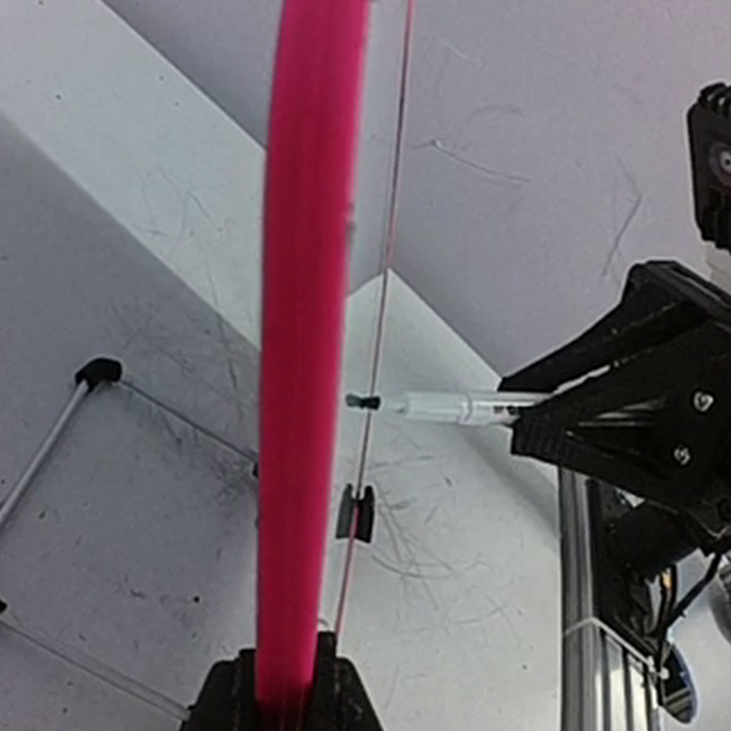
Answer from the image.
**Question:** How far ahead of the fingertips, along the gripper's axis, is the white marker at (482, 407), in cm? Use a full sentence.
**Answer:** Along where the gripper points, the separation between its tips and the white marker at (482, 407) is 12.6 cm.

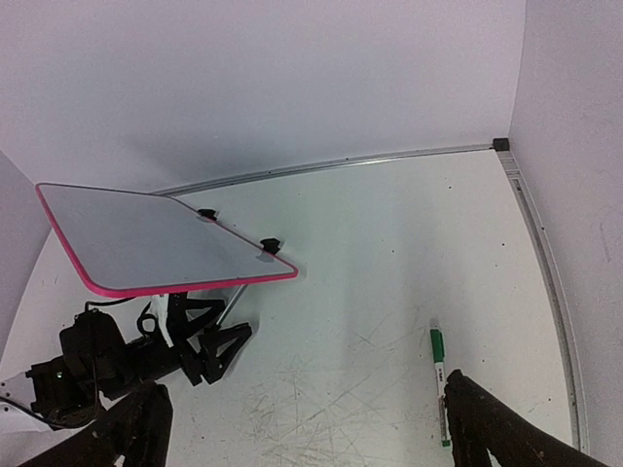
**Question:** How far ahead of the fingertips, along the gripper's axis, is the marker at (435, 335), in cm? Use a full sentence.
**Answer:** Along where the gripper points, the separation between its tips and the marker at (435, 335) is 21.7 cm.

